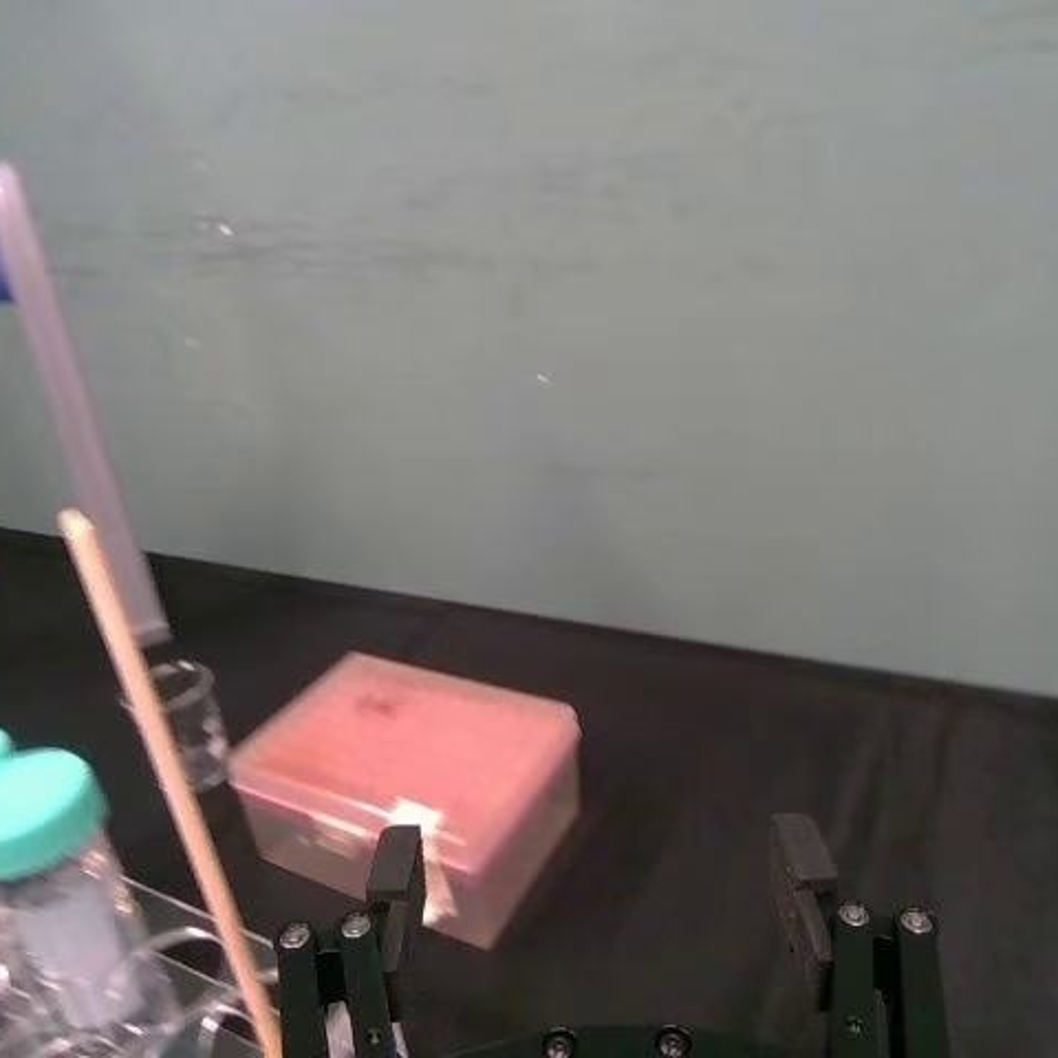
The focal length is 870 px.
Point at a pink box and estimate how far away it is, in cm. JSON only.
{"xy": [384, 743], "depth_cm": 34.3}
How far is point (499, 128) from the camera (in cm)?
68.0
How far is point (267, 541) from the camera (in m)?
0.997
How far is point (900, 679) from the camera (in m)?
0.436
